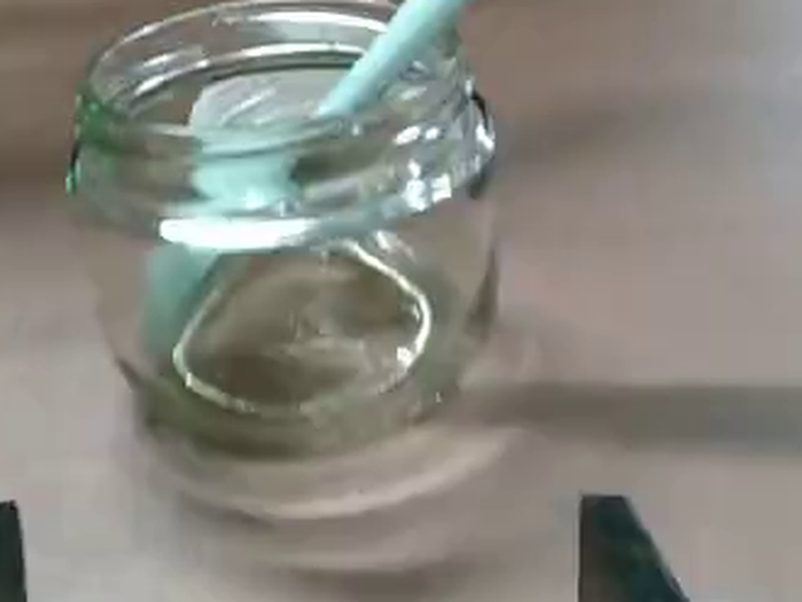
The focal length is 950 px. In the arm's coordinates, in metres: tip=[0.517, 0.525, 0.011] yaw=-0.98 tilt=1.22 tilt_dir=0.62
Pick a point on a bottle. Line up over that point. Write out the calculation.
Bottle: at (286, 237)
Where the gripper would land: (317, 558)
Offset right in the image ~ 0.000 m
Offset up in the image ~ 0.023 m
Image right, in the arm's axes = (cos(yaw), sin(yaw)) = (cos(-0.98), sin(-0.98)) = (0.557, -0.830)
Image up, in the arm's axes = (-sin(yaw), cos(yaw)) = (0.830, 0.557)
Move = offset right * image right + offset up * image up = 0.000 * (0.557, -0.830) + 0.023 * (0.830, 0.557) = (0.019, 0.013) m
Goal = tip + move = (0.517, 0.525) + (0.019, 0.013) = (0.536, 0.538) m
Length of the move = sqrt(0.019**2 + 0.013**2) = 0.023 m
Lined up before the move (within 0.02 m)? 0.023 >= 0.02, so no
